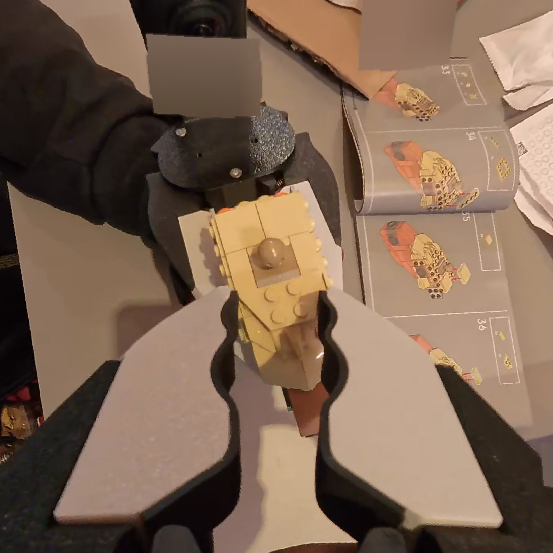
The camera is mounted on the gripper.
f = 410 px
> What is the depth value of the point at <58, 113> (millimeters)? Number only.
275
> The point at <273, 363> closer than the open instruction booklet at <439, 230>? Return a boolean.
true
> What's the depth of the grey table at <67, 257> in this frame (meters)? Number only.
0.315
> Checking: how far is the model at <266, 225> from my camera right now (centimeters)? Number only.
15.4
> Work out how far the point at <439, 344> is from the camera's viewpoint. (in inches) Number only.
12.7
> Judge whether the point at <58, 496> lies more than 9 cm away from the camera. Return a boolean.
false
